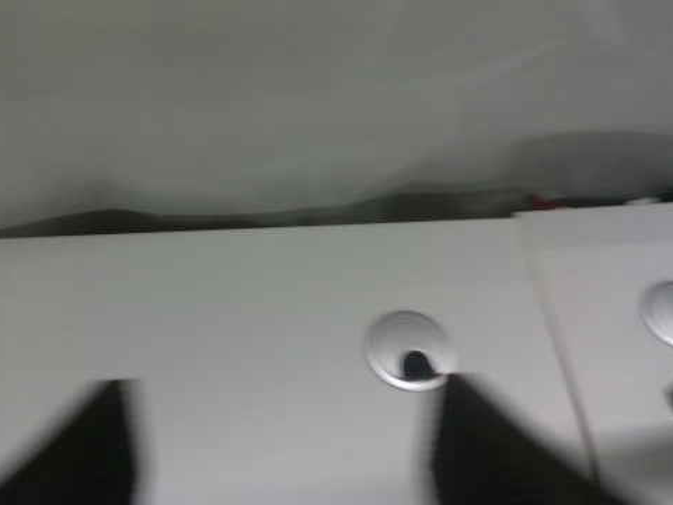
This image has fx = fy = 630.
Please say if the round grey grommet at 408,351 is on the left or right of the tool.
right
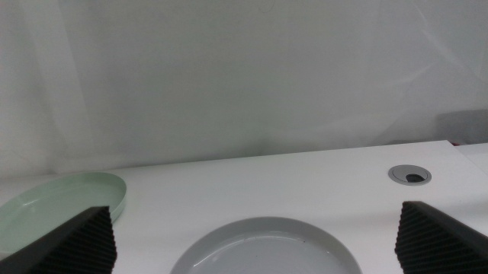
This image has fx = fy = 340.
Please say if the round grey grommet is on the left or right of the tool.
right
